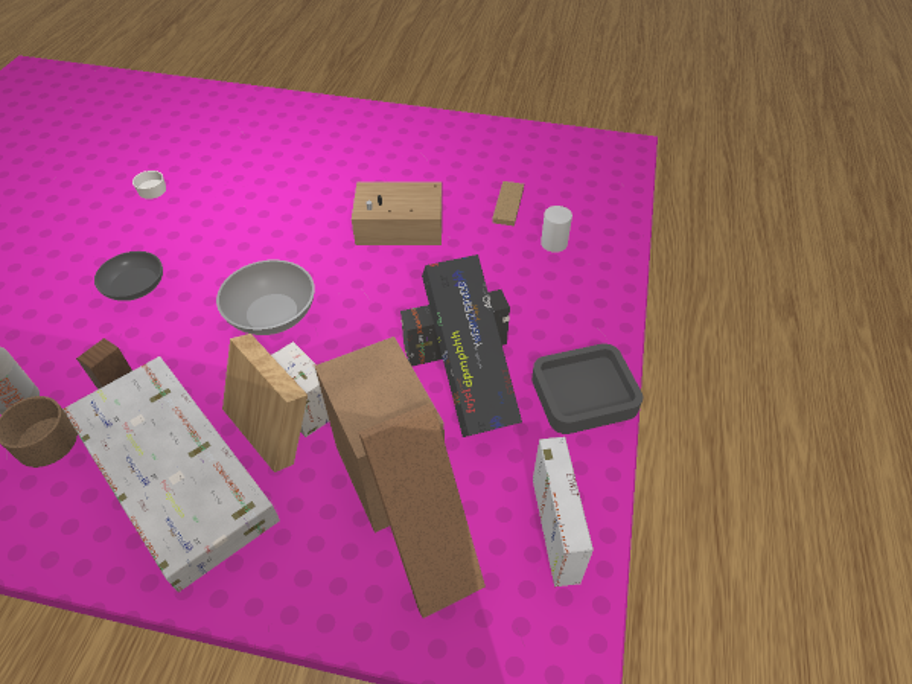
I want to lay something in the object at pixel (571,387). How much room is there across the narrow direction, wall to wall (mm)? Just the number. 77
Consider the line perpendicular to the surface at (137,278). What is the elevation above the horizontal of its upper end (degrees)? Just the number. 90
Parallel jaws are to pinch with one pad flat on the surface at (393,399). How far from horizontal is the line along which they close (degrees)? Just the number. 90
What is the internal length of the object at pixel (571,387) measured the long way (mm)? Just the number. 89
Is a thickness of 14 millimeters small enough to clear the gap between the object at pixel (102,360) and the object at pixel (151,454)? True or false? False
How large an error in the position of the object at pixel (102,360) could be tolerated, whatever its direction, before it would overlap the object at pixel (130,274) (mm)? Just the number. 99
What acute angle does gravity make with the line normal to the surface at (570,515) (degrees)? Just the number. 0
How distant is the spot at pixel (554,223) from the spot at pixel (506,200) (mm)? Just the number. 121
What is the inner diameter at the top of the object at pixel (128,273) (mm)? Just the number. 79
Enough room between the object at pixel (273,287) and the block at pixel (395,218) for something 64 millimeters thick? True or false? True
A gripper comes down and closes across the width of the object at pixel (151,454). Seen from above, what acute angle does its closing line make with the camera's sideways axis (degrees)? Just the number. 40
